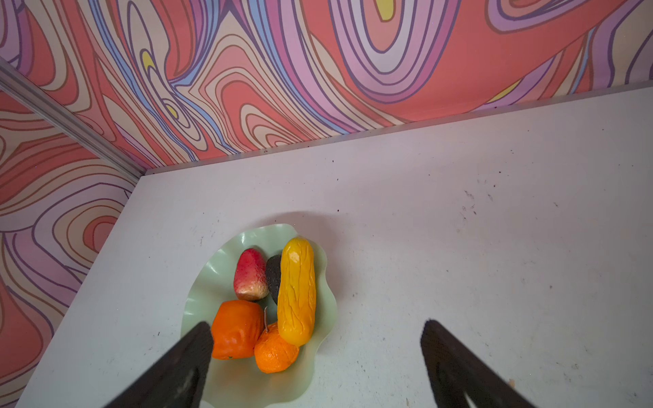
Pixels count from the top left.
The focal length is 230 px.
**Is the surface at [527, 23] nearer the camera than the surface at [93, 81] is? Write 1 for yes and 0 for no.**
1

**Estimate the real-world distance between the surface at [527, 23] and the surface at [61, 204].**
39.1 in

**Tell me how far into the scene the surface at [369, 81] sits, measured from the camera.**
17.3 in

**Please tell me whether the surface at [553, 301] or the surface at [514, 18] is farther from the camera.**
the surface at [514, 18]

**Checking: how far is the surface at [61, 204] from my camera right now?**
21.9 in

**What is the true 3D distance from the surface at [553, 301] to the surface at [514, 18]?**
14.6 in

